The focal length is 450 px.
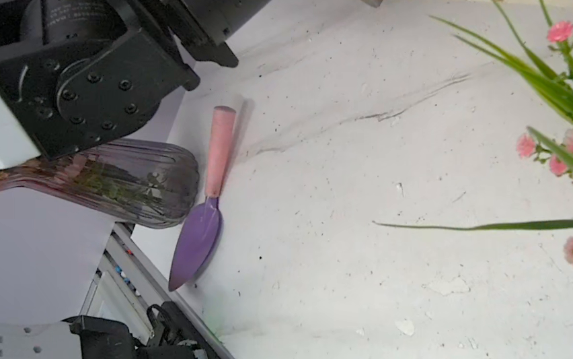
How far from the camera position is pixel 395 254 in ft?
1.230

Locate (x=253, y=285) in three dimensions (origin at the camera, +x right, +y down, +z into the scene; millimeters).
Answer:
(-29, 102, 505)

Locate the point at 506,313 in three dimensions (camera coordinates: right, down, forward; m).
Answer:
(0.153, 0.086, 0.298)

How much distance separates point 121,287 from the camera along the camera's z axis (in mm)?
721

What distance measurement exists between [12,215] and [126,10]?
0.594m

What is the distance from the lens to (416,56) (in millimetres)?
395

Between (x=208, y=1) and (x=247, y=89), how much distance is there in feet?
1.220

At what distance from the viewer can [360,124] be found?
43.3 cm

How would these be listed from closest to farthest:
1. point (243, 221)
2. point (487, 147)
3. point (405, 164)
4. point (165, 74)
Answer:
point (165, 74) < point (487, 147) < point (405, 164) < point (243, 221)

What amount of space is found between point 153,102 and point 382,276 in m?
0.234

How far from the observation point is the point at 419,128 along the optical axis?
380 mm

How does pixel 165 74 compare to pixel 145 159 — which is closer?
pixel 165 74

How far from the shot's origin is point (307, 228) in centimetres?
46.0

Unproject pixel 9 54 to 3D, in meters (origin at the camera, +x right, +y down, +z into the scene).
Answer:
(-0.113, -0.050, 0.213)

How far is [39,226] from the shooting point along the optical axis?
0.735 meters

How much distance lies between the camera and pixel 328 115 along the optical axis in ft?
1.538

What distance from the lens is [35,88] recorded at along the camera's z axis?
0.221 meters

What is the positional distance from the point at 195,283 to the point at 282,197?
166mm

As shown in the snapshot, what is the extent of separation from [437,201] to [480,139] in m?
0.058

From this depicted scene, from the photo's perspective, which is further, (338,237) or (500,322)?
(338,237)

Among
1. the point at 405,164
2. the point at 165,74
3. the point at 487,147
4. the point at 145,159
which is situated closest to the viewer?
the point at 165,74

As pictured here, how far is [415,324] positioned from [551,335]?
10.3cm

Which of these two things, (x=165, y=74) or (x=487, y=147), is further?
(x=487, y=147)
